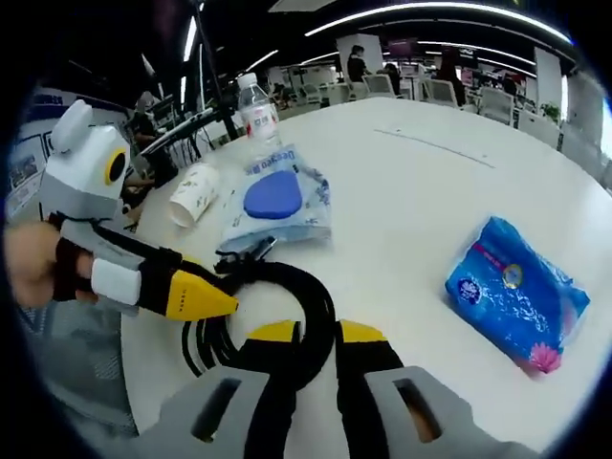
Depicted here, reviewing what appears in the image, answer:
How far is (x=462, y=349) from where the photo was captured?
8.5 cm

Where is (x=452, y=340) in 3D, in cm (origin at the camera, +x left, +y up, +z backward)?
(-8.8, -6.9, -9.2)

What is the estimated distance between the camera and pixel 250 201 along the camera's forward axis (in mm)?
243

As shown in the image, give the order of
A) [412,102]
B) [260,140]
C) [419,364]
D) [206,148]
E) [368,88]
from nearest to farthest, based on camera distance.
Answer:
[419,364], [260,140], [412,102], [206,148], [368,88]

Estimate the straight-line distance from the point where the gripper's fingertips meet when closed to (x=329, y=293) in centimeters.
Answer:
1.8

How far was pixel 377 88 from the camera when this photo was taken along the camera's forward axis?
216.5 centimetres

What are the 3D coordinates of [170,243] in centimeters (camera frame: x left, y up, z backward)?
(20.9, -1.6, -23.9)

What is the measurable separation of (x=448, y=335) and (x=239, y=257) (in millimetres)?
169

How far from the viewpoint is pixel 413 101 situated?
0.72 meters

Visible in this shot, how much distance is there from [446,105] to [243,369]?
2.74 m

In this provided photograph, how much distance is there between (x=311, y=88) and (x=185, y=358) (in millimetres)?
5215

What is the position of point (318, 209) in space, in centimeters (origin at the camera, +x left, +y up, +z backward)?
(-0.4, 2.2, -19.7)

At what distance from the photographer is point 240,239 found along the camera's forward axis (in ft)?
0.56

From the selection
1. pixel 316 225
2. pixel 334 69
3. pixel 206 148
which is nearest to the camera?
pixel 316 225

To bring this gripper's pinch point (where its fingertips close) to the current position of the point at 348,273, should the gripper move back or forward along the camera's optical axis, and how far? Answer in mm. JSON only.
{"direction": "forward", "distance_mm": 23}

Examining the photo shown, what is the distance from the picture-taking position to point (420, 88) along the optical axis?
241.8cm

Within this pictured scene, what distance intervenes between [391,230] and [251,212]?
154mm

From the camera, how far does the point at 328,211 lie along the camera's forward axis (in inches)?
7.82

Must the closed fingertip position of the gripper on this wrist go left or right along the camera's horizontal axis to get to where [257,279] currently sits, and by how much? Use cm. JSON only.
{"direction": "left", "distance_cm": 5.9}

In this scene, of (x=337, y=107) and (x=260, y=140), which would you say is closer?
(x=260, y=140)

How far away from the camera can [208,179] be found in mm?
265

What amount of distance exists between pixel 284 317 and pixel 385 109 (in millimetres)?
741

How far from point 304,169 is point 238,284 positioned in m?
0.19

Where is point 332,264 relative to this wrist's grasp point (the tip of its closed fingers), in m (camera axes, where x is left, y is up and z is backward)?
(-0.003, 0.030, -0.033)

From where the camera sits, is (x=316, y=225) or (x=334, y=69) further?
(x=334, y=69)

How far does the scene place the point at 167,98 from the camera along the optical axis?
268.6 centimetres

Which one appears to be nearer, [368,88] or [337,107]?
[337,107]
